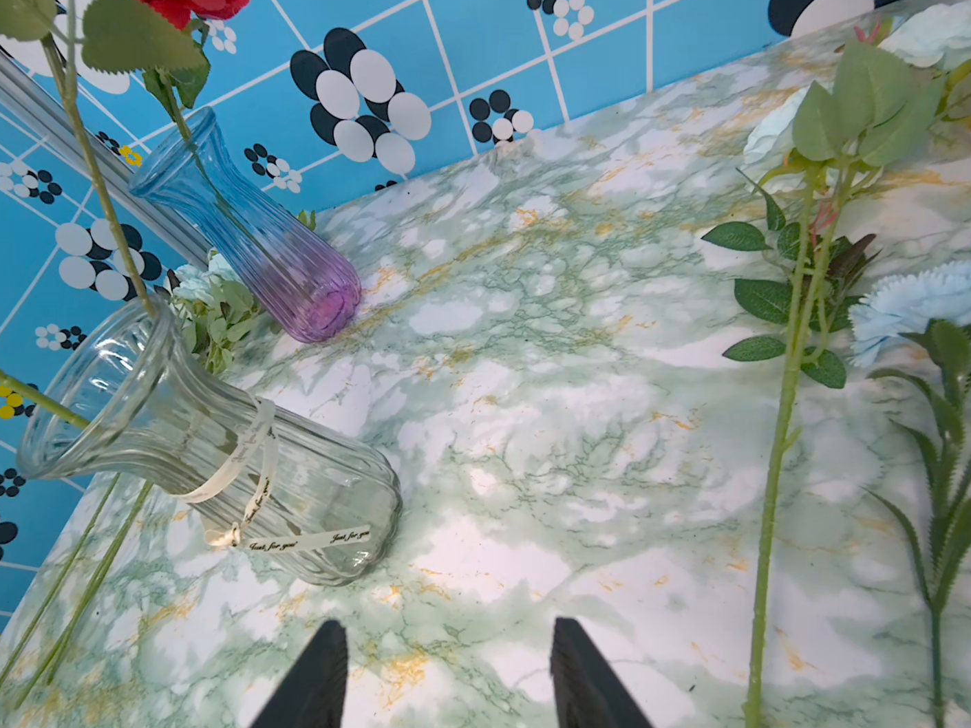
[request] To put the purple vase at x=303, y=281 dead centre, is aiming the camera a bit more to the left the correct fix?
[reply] yes
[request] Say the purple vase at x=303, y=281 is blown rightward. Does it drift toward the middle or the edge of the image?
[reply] the middle
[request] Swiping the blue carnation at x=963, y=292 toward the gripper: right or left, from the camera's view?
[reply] left
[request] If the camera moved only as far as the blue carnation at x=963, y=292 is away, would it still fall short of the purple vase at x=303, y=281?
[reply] yes
